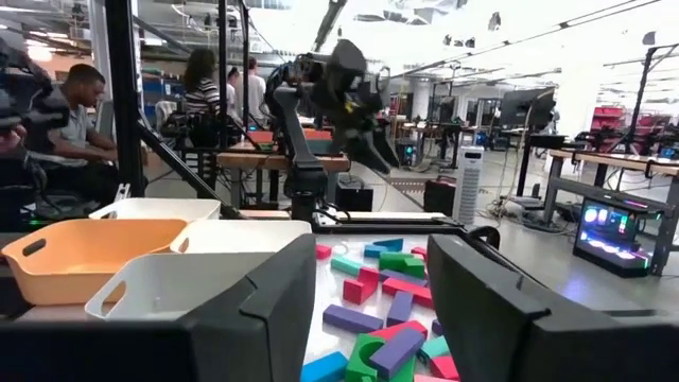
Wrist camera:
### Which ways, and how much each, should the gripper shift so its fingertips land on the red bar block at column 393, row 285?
7 centimetres to the right, then 26 centimetres down, then 35 centimetres forward

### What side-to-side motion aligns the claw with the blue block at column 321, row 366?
3 centimetres to the left

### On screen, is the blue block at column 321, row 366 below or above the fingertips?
below

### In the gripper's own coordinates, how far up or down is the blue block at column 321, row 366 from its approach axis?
24 centimetres down

